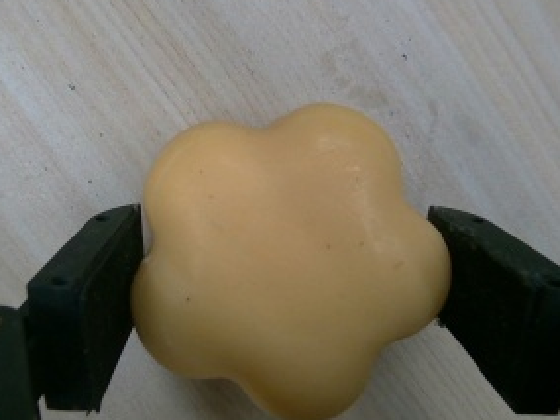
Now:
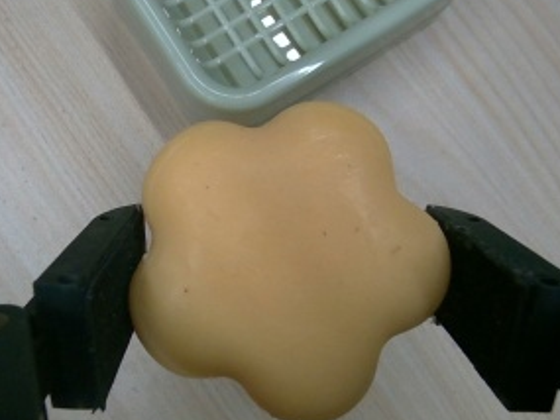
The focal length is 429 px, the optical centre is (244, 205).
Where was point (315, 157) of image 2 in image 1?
moved
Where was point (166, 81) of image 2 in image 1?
out of view
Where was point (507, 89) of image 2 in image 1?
out of view
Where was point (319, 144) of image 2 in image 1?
moved
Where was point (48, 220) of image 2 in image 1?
[18, 0]
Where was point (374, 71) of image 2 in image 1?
out of view
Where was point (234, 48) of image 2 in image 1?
out of view
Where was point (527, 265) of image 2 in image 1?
on the gripper
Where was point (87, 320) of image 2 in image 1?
on the gripper
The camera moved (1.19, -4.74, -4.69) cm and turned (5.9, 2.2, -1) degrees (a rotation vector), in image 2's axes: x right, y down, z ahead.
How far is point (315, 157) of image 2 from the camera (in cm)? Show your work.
Same point in image 1: it moved, so can't triangulate
Depth by eye ≈ 7.9 cm
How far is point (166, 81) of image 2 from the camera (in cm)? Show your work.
Same point in image 1: out of view, so can't triangulate
Depth by eye ≈ 15.7 cm
